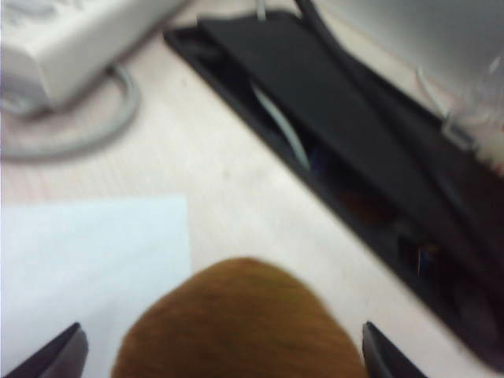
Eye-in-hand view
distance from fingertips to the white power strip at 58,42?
0.141 m

